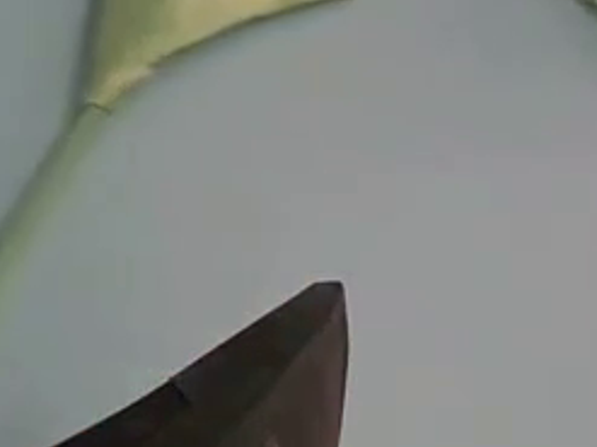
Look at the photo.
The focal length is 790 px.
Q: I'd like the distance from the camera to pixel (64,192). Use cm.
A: 21.4 centimetres or so.
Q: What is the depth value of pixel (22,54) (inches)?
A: Depth: 9.0 inches.
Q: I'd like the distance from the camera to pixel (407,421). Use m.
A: Its depth is about 0.217 metres.
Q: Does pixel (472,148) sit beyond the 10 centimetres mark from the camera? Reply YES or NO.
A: YES
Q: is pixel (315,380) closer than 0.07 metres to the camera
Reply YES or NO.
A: NO
